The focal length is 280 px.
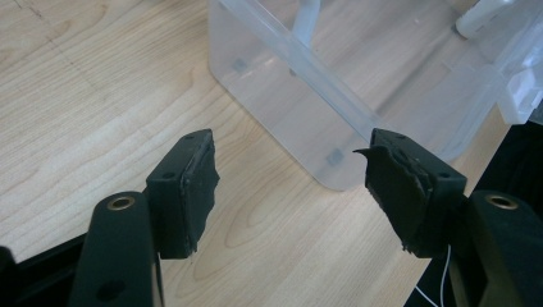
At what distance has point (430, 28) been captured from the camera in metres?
0.328

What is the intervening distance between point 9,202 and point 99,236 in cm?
17.9

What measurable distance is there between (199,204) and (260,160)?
0.465ft

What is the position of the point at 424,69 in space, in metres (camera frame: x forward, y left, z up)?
(0.302, -0.167, 0.092)

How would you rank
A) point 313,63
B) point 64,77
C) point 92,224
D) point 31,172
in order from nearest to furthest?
1. point 92,224
2. point 313,63
3. point 31,172
4. point 64,77

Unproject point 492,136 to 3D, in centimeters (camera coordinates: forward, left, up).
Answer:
(29.3, -23.5, 1.9)

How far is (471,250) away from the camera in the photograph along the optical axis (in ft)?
0.218

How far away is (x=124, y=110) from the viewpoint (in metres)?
0.216

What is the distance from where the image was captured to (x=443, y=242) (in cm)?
7.8

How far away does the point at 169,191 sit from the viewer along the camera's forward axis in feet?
0.245

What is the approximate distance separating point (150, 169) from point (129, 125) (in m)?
0.039

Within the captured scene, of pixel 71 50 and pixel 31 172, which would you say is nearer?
pixel 31 172

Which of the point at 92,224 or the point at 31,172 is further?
the point at 31,172

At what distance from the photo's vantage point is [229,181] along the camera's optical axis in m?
0.215

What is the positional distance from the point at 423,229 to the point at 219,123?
0.181 m

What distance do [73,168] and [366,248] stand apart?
227 mm

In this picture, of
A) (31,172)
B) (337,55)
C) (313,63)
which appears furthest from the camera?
(337,55)

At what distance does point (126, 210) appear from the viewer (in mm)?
69

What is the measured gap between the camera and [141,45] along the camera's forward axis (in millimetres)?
238

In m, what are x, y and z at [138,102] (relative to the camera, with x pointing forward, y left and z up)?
(0.220, 0.106, 0.040)

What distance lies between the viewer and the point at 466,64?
1.054 ft

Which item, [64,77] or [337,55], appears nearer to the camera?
[64,77]
